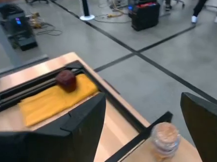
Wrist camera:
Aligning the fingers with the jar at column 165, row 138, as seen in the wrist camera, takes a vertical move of 9.9cm down.
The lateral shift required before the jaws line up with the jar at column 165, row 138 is 3.8cm right.
